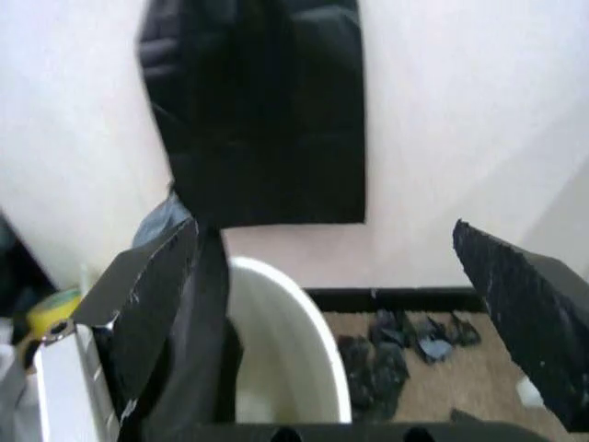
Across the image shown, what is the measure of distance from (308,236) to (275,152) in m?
0.158

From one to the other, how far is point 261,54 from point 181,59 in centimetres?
11.1

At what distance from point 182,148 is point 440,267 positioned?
1.545 feet

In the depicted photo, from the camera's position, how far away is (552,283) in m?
0.076

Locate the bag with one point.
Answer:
(198, 359)

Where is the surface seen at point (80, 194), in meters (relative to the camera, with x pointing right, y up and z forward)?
(-0.405, 0.038, 0.576)

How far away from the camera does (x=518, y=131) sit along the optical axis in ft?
1.323

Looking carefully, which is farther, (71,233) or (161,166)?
(71,233)

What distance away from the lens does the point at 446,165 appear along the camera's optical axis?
0.442m

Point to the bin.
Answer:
(290, 340)

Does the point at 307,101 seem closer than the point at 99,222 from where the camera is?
Yes

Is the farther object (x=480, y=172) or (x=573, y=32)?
(x=480, y=172)

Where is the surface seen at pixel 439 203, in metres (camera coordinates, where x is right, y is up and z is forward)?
(0.240, 0.022, 0.475)

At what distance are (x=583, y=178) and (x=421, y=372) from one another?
0.331 metres

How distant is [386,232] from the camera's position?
51.9 cm

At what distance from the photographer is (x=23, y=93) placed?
1.580 feet

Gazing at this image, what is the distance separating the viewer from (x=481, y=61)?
0.368 metres

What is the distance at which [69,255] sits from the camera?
2.200 ft

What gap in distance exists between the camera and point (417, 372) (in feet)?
1.773
